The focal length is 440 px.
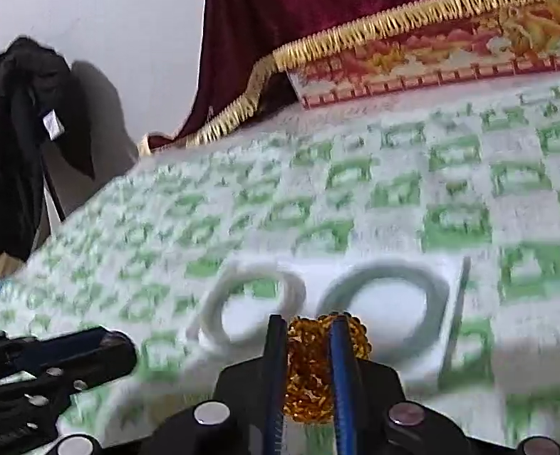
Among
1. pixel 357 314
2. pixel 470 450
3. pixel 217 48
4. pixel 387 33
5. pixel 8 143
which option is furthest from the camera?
pixel 8 143

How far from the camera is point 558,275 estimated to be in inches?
7.93

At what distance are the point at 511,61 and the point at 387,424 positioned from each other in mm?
474

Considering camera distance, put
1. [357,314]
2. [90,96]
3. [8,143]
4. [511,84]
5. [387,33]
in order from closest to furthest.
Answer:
[357,314] < [511,84] < [387,33] < [8,143] < [90,96]

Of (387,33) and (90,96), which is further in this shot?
(90,96)

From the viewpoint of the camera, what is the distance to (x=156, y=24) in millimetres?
885

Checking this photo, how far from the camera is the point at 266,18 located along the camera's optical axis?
0.52m

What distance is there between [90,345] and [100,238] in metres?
0.29

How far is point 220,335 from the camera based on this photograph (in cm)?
28.1

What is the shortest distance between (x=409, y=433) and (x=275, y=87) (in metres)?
0.60

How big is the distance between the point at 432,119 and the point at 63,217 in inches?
39.32

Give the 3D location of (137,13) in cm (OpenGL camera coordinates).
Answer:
(-33.4, 48.8, -88.4)

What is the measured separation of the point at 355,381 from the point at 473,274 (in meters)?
0.17

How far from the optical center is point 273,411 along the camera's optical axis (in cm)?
8.3

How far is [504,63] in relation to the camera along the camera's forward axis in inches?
16.70

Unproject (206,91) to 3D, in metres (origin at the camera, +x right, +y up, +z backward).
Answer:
(-0.106, 0.194, -0.602)

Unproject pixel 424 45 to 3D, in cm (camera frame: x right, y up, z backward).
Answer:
(16.4, 21.0, -45.6)

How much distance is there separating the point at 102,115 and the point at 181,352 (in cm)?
101.3

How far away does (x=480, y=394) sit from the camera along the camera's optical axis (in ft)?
0.58

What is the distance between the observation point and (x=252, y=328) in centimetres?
27.4

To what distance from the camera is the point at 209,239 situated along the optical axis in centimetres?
38.8

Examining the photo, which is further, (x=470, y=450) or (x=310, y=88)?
(x=310, y=88)

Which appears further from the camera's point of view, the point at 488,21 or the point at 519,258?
the point at 488,21
